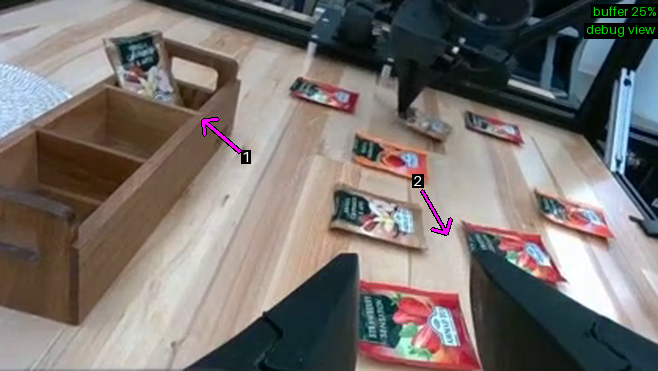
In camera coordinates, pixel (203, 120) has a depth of 14.5 inches.
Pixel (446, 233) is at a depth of 16.0 inches.
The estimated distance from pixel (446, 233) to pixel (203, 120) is 8.1 inches.
